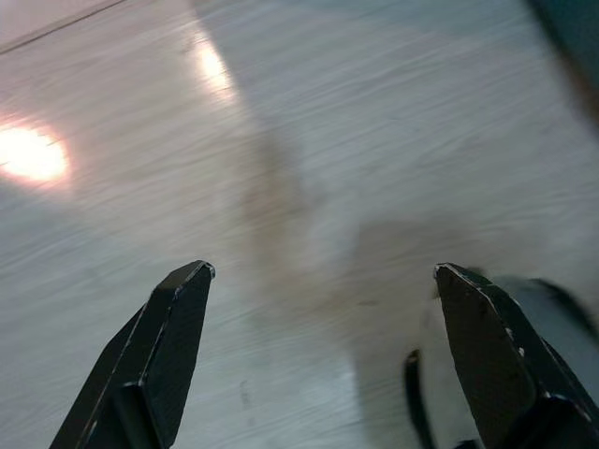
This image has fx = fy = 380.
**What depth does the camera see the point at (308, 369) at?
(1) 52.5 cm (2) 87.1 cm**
(1) 52.5 cm

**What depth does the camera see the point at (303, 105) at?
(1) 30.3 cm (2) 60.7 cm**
(2) 60.7 cm

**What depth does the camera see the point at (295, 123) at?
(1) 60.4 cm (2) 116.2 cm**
(1) 60.4 cm

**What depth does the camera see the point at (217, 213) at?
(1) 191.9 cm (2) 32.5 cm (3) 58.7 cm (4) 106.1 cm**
(3) 58.7 cm

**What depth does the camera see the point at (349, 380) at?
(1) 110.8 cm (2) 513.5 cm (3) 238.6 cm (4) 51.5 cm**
(4) 51.5 cm

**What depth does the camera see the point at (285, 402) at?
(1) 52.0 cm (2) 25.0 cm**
(1) 52.0 cm

